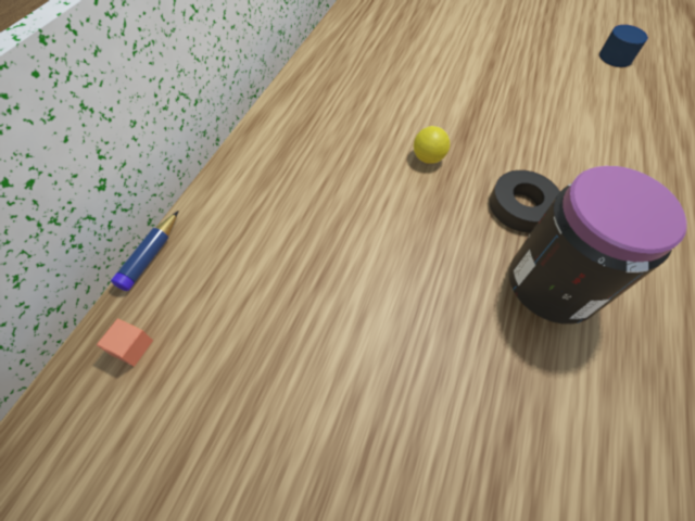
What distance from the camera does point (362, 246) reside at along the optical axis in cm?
40.3

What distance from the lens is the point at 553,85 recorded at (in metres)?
0.547

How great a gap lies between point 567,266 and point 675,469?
173 millimetres

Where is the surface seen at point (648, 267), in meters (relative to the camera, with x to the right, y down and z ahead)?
(0.207, 0.005, 0.280)

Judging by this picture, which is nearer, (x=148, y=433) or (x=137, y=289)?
(x=148, y=433)

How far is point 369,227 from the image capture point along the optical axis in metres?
0.415

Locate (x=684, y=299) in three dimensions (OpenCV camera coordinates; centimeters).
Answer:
(31.5, 3.6, 38.2)

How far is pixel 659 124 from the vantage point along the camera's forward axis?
1.676ft

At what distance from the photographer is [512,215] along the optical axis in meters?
0.406

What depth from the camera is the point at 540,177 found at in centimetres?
43.2

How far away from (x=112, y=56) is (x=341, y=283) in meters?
0.277

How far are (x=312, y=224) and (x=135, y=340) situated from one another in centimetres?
19.0

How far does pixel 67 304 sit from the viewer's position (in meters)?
0.389

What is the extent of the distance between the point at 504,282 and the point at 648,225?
0.131 metres

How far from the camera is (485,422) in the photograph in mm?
320

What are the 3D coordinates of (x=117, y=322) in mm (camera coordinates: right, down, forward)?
(-185, 50, 328)

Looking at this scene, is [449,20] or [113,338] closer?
[113,338]

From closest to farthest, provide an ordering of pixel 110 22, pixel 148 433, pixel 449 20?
1. pixel 148 433
2. pixel 110 22
3. pixel 449 20

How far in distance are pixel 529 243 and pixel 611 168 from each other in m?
0.080

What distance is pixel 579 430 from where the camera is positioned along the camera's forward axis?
319mm

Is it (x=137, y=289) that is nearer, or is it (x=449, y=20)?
(x=137, y=289)

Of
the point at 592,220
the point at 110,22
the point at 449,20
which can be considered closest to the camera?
the point at 592,220

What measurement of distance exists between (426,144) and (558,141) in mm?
179
